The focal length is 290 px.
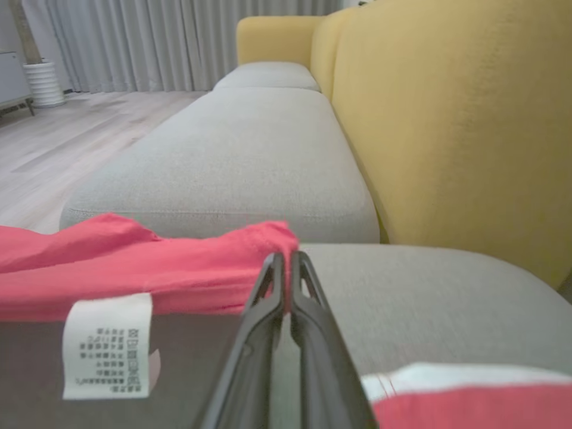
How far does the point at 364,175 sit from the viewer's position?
27.45 inches

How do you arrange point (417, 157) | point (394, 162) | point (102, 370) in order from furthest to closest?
point (394, 162)
point (417, 157)
point (102, 370)

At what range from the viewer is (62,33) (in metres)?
3.075

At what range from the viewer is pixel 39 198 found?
3.937ft

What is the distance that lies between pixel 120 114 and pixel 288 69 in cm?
146.9

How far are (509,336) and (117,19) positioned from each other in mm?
3956

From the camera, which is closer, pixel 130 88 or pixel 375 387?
pixel 375 387

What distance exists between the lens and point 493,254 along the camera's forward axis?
0.439 m

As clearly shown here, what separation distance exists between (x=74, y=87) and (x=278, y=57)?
2.492 meters

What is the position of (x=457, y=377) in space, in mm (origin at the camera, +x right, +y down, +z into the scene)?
(93, 88, 150)

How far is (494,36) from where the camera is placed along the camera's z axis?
1.085 ft

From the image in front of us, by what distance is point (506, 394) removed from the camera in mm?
143

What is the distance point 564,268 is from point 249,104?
87.9 centimetres

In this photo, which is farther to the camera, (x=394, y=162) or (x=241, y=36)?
(x=241, y=36)

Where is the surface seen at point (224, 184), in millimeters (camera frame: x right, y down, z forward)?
(-102, -50, 494)

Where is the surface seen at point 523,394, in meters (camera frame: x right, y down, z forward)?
(0.126, 0.095, 0.143)

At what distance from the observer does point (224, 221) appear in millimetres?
456

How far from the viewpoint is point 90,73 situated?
10.680ft

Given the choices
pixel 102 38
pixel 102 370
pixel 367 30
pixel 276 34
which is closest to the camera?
pixel 102 370

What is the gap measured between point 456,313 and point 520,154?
0.245 meters

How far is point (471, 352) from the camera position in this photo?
20.8 cm

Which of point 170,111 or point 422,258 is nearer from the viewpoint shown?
point 422,258

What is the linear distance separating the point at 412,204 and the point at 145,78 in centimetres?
362.9
